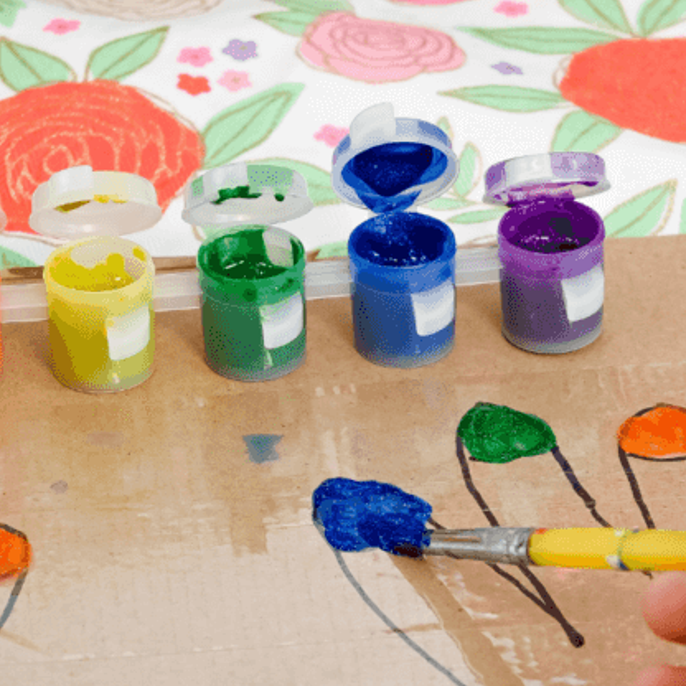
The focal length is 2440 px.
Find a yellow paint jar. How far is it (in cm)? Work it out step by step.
Pixel: (101, 315)
Endpoints: (99, 238), (104, 389)
Apparent span = √((104 − 99)² + (389 − 238)²) = 151 px
Real span ≈ 3.5 cm
Depth = focal length × real span ÷ apparent span = 2440 × 3.5 ÷ 151 = 56.6 cm
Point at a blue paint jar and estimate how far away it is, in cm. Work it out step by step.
Pixel: (399, 234)
Endpoints: (386, 104), (409, 363)
Apparent span = √((409 − 386)² + (363 − 104)²) = 260 px
Real span ≈ 6.2 cm
Depth = focal length × real span ÷ apparent span = 2440 × 6.2 ÷ 260 = 58.2 cm
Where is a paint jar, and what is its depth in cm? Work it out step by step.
Pixel: (549, 251)
Endpoints: (546, 155), (554, 353)
Apparent span = √((554 − 546)² + (353 − 155)²) = 198 px
Real span ≈ 4.7 cm
Depth = focal length × real span ÷ apparent span = 2440 × 4.7 ÷ 198 = 57.9 cm
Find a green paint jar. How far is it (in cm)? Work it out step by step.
Pixel: (253, 302)
Endpoints: (251, 226), (254, 380)
Apparent span = √((254 − 251)² + (380 − 226)²) = 154 px
Real span ≈ 3.6 cm
Depth = focal length × real span ÷ apparent span = 2440 × 3.6 ÷ 154 = 57.0 cm
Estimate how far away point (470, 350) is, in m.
0.583
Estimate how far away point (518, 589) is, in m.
0.525
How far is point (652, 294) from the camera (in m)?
0.602
